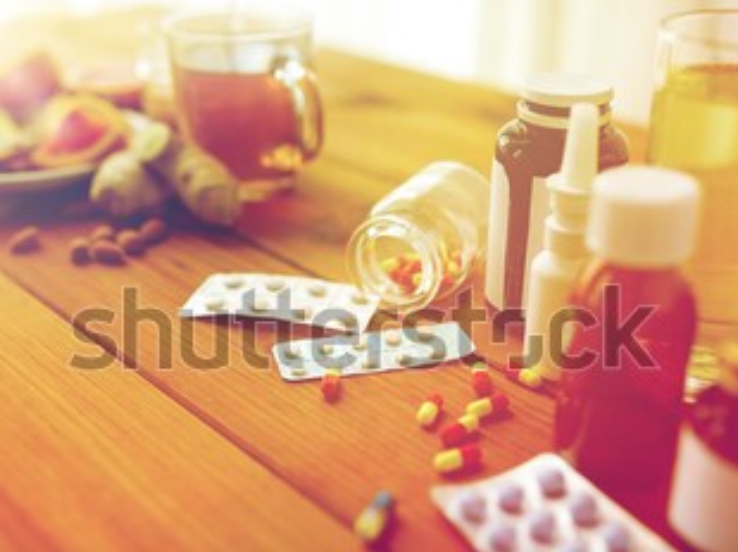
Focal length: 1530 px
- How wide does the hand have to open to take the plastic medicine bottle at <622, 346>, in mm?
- 39 mm.
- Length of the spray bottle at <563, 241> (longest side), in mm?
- 98 mm.
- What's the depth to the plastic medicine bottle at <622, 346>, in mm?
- 526 mm.
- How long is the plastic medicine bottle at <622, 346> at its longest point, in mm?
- 110 mm.
